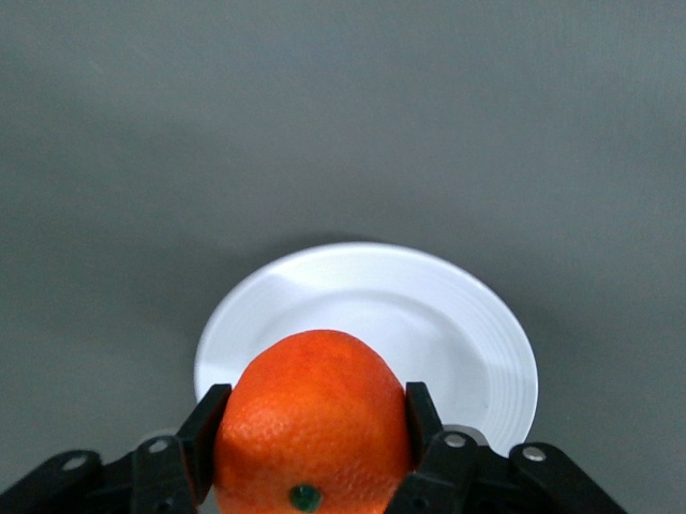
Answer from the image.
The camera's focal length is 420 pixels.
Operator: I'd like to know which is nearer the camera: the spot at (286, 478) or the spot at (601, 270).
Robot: The spot at (286, 478).
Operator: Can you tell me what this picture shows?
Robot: A black gripper holds an orange fruit in front of a white plate on a plain gray surface.
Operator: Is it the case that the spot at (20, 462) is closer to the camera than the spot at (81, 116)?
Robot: No.
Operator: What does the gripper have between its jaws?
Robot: An orange fruit
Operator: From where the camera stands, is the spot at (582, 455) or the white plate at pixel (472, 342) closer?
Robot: The white plate at pixel (472, 342).
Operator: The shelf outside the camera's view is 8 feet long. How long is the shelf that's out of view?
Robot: 8 feet
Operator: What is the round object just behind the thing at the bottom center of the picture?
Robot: It is a white plate with a ridged rim.
